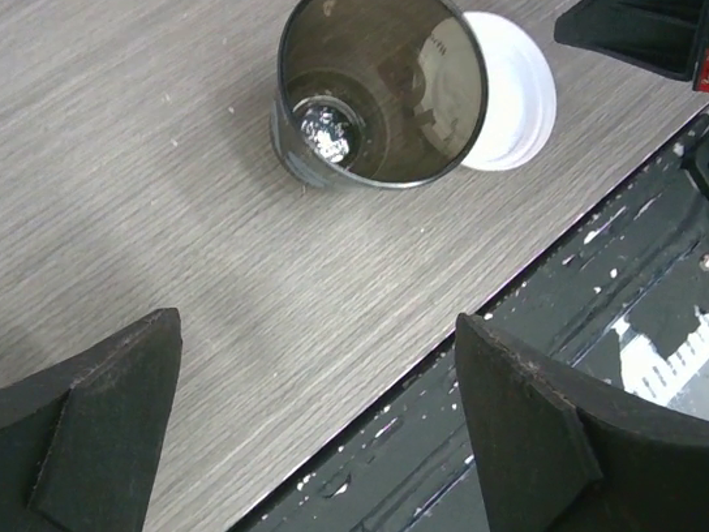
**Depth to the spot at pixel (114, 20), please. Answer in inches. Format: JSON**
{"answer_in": 10.8}

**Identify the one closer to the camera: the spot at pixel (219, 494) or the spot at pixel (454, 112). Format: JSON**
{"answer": "spot at pixel (454, 112)"}

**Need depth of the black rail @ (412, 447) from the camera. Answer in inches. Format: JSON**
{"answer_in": 12.6}

